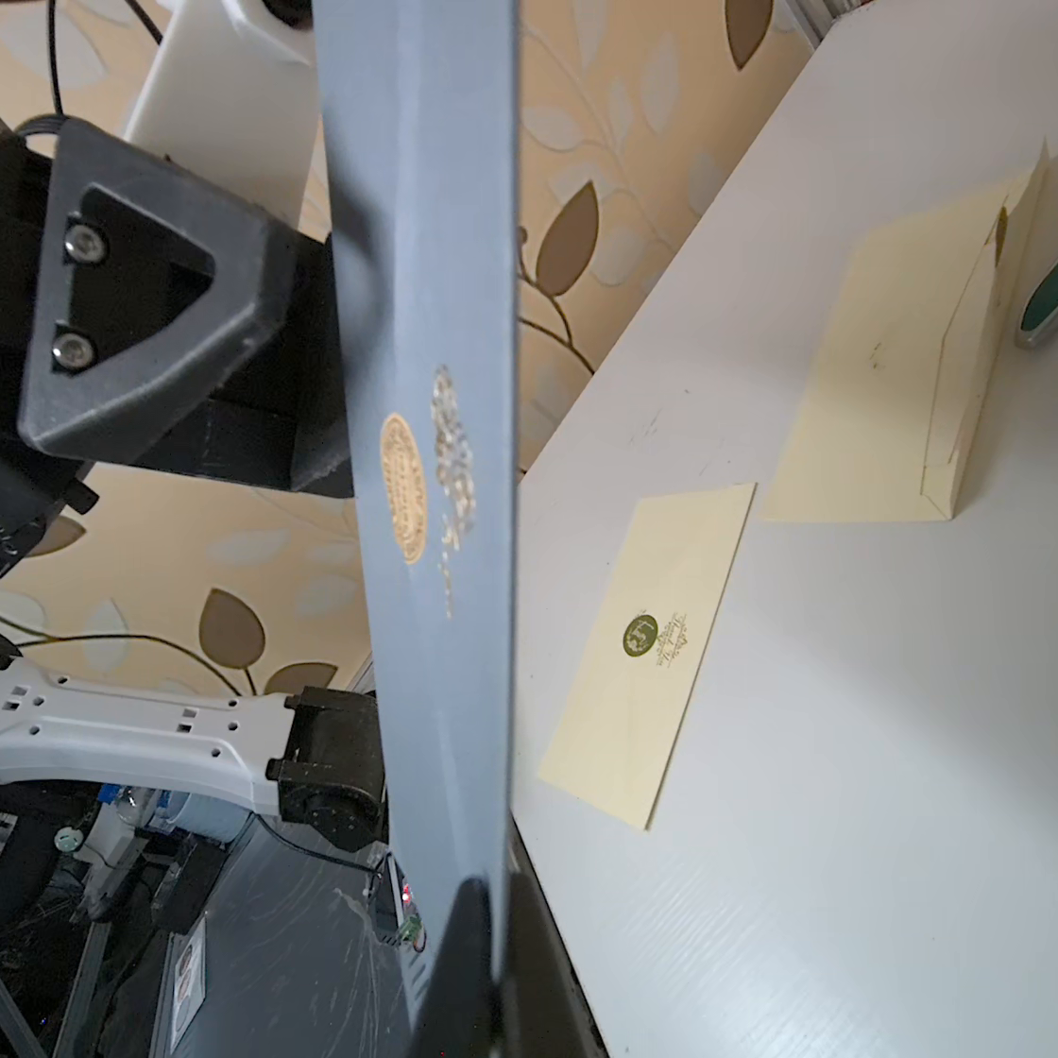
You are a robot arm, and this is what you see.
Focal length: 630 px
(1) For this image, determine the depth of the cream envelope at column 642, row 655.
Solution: approximately 43.2 cm
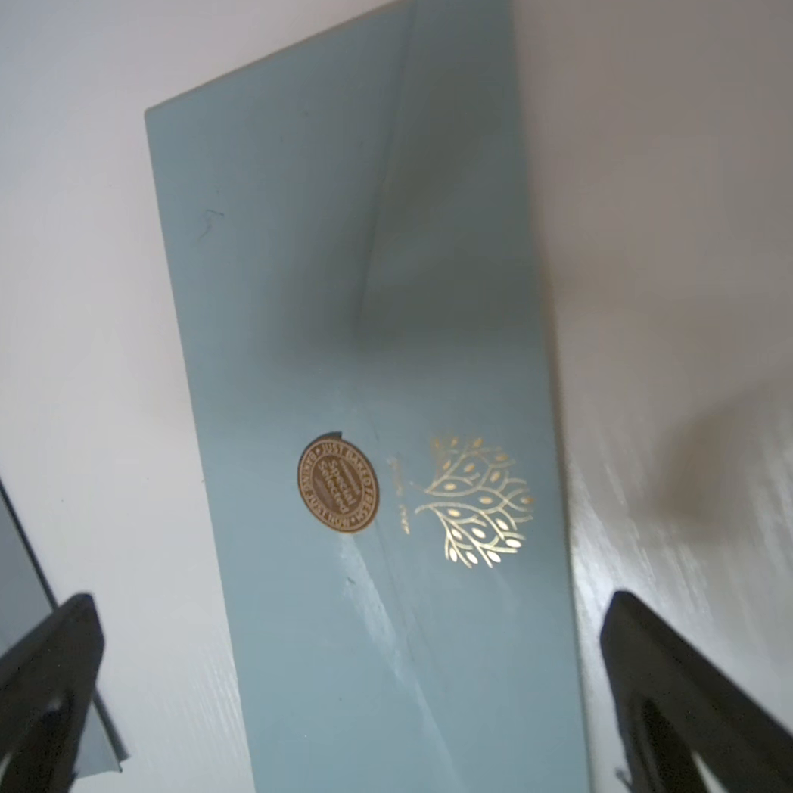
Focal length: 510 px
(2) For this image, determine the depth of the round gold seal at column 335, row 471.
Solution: approximately 14.7 cm
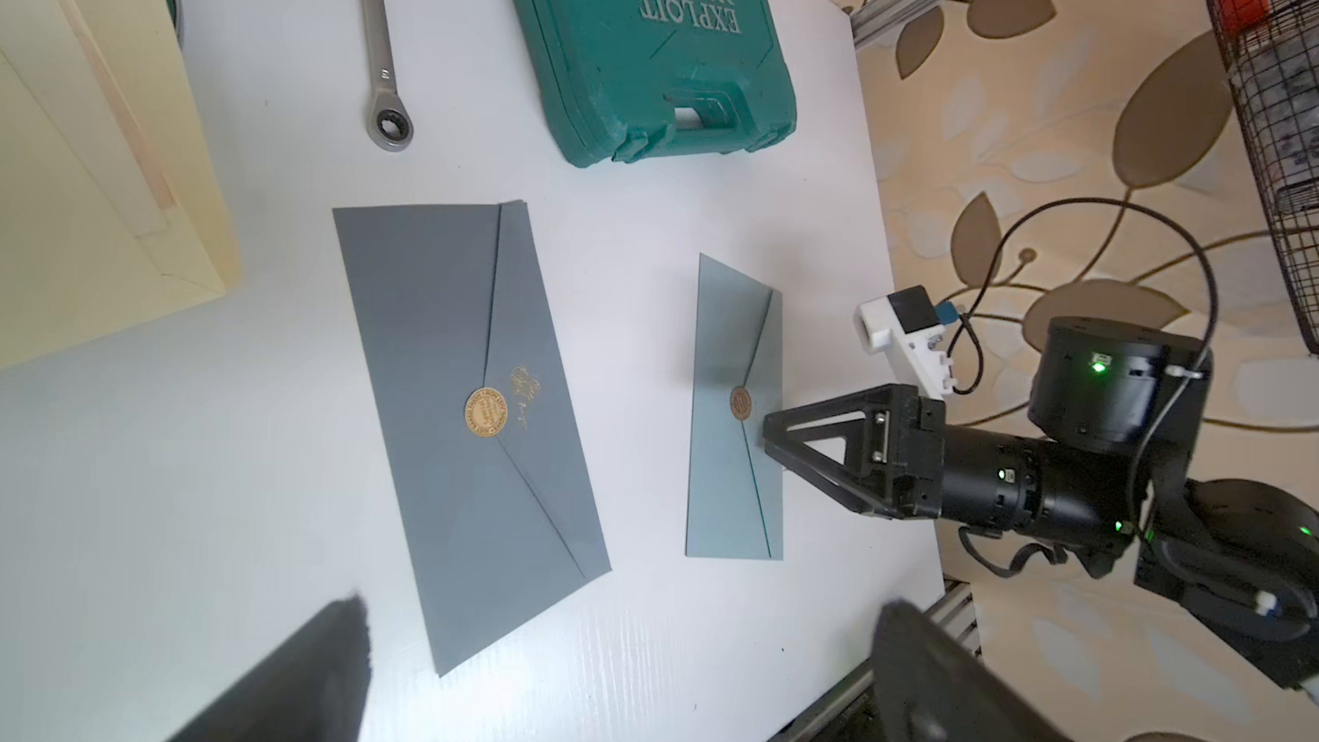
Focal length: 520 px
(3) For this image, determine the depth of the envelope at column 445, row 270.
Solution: approximately 28.9 cm
